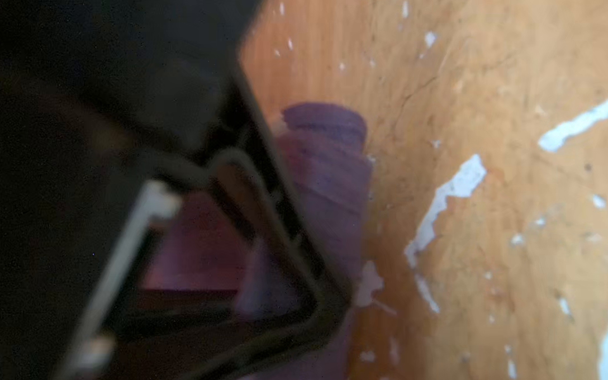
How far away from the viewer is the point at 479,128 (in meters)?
0.097

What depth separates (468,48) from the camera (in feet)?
0.323

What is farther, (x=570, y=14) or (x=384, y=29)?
(x=384, y=29)

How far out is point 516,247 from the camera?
9.2cm

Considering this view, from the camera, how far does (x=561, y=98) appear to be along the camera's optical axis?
0.088 m

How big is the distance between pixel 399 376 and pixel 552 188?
6.2 cm

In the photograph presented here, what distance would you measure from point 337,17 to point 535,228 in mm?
78

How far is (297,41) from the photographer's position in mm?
129

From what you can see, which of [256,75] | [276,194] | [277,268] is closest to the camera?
[276,194]

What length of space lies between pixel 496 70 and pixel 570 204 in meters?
0.033

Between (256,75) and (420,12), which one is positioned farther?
(256,75)

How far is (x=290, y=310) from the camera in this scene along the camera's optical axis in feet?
0.305

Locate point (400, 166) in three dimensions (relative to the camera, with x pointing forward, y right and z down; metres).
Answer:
(0.108, 0.027, -0.006)

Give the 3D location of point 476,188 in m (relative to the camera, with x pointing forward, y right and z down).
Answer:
(0.097, 0.043, 0.000)

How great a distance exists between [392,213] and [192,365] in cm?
6.8

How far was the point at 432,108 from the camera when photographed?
0.340 feet

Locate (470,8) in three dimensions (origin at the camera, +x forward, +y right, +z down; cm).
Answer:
(9.8, 4.1, -4.2)

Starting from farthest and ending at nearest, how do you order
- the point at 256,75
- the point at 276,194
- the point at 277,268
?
1. the point at 256,75
2. the point at 277,268
3. the point at 276,194

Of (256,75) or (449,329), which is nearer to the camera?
(449,329)

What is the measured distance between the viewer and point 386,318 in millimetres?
111

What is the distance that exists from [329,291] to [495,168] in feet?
0.162

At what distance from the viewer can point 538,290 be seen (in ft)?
0.295
